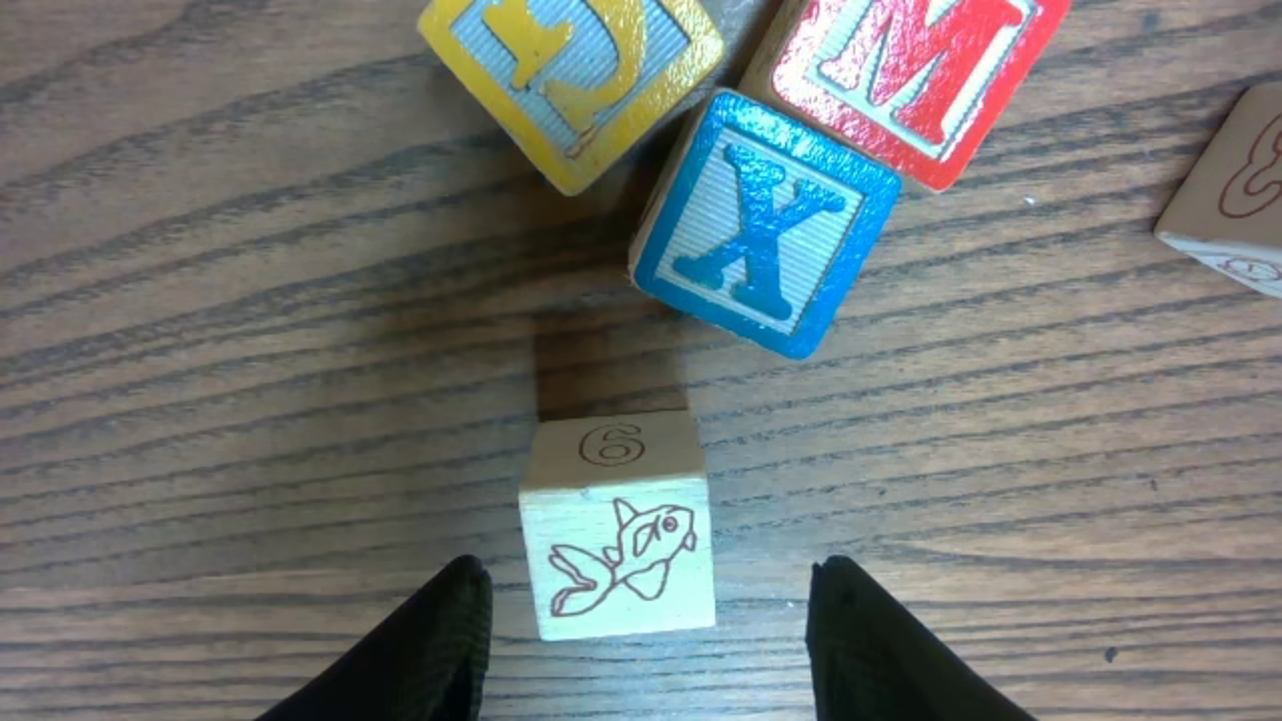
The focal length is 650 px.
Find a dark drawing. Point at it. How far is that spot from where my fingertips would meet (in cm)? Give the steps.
Where the fingertips would meet: at (636, 592), depth ≈ 9.5 cm
Dark drawing: at (656, 531), depth ≈ 10.5 cm
Forward = object depth − fingertip depth = 10.5 − 9.5 = 1.0 cm
Right of the fingertips ≈ 0.3 cm
Down from the fingertips ≈ -0.6 cm
Straight-line distance = √(forward² + right² + down²) = √(1.0² + 0.3² + (-0.6)²) = 1.2 cm
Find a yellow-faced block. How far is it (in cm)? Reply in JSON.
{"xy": [575, 69], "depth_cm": 8.6}
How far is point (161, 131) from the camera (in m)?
0.114
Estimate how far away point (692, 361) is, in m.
0.129
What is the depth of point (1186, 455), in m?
0.137
